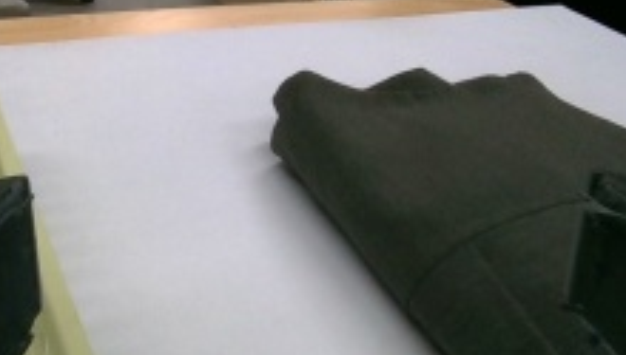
how far the point at (490, 149) from the garment at (490, 166)
Report lengths in cm. No need to be exact. Number only.

2

The point at (55, 83) and the garment at (490, 166): which of them is farther from the lens?

point at (55, 83)

From this vantage point, how far off is the point at (35, 120)? Report lengths in cm. No need to be exact. Number only.

34

What's the camera depth reading for the point at (340, 44)? Report lengths in cm. No need to be exact. Number only.

51

What distance separates the point at (297, 342) from the camera? Report lengths in cm. No need to be exact. Number only.

25

